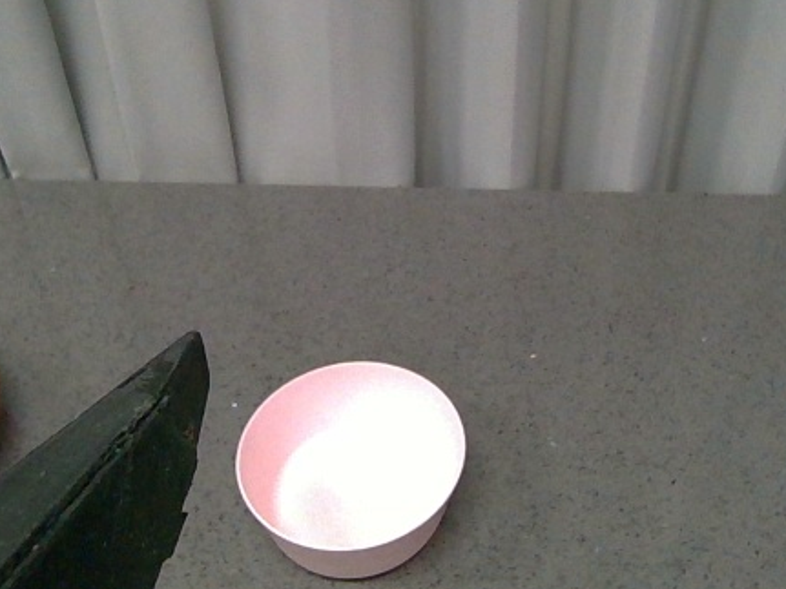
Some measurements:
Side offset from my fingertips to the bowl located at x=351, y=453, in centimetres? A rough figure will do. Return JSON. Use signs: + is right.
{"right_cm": -6}

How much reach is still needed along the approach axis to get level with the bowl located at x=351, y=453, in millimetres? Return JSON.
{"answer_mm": 212}

